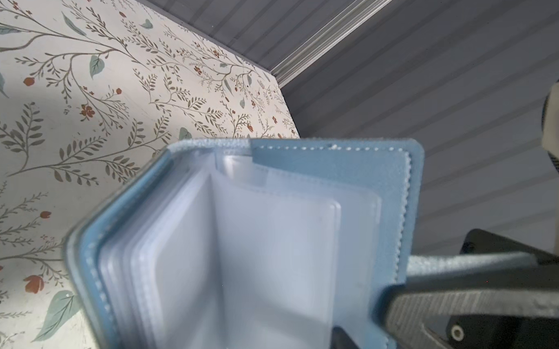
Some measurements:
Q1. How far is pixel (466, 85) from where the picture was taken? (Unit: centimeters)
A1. About 59.2 cm

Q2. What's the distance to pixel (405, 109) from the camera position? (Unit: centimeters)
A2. About 64.2 cm

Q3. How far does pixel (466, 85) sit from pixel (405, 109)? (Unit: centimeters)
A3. About 10.6 cm

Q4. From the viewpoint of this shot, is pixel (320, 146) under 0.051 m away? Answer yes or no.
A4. No

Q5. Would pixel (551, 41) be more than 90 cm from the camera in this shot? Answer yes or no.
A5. No

